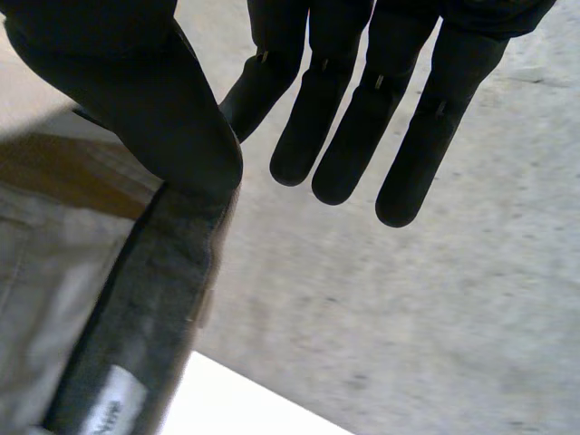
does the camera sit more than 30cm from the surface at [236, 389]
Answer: yes
